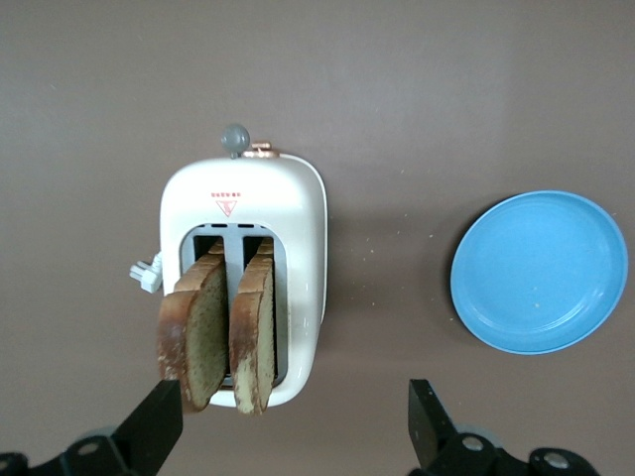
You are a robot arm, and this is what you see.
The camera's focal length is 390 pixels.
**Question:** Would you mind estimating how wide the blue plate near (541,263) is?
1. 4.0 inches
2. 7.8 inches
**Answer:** 2

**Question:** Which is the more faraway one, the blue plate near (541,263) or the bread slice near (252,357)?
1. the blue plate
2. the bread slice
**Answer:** 1

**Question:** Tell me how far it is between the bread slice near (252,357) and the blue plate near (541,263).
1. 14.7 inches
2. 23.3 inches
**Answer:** 1

